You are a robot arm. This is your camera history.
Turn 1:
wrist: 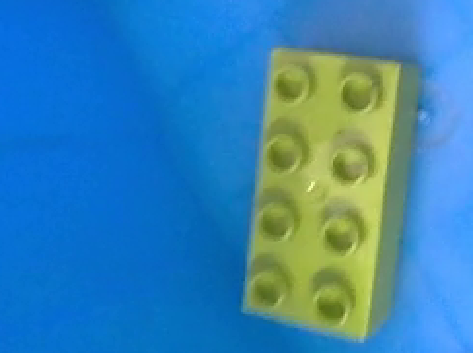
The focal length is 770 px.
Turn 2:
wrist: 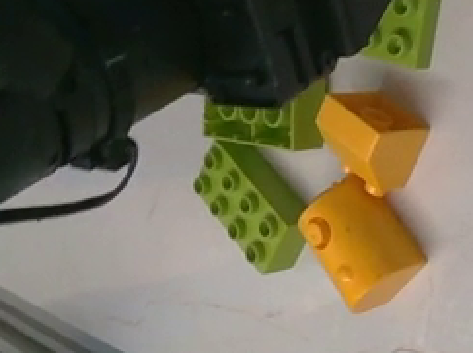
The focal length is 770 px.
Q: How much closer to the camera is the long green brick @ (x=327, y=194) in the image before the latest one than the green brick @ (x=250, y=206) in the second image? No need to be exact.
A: 17 cm.
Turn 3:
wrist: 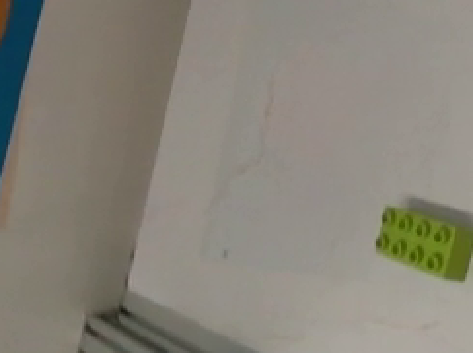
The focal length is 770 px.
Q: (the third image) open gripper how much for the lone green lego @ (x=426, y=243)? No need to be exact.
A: 3 cm.
